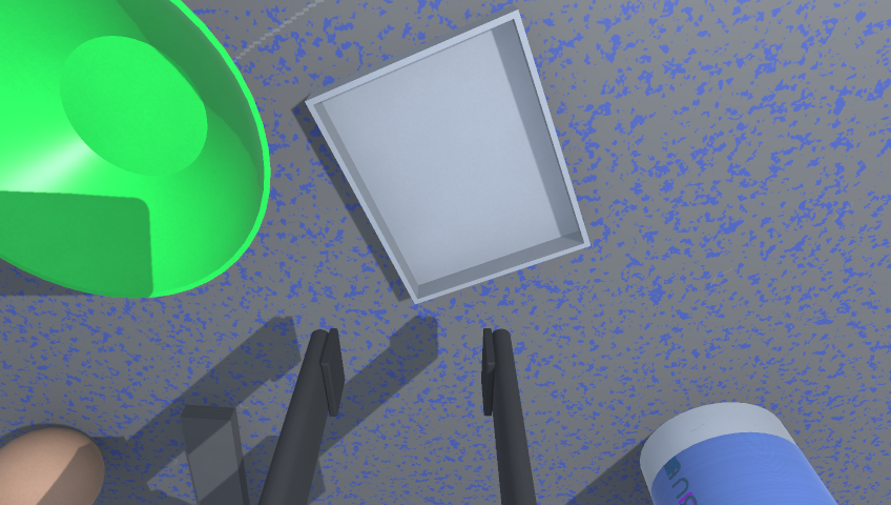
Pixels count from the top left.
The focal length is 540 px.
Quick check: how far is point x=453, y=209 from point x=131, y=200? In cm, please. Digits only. 9.6
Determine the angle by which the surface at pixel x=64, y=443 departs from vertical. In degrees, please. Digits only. 16
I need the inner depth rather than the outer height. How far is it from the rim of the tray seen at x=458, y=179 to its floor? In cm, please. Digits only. 0.8
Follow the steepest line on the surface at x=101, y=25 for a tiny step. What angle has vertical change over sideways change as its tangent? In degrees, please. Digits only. 45
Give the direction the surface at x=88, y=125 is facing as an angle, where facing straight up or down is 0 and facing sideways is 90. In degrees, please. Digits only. 0
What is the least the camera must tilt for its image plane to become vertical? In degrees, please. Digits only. 58
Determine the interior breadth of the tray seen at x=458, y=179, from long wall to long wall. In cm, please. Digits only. 5.6
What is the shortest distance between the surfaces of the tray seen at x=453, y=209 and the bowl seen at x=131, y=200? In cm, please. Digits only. 1.6
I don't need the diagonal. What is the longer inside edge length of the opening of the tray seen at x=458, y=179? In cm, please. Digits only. 6.9
